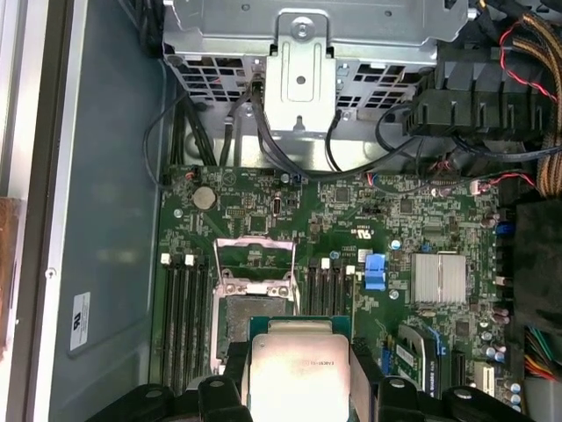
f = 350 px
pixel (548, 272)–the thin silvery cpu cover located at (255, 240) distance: 0.22 m
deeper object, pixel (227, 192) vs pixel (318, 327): pixel (227, 192)
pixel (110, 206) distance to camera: 0.22 m
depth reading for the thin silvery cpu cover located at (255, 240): 0.30 m
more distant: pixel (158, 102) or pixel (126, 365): pixel (158, 102)
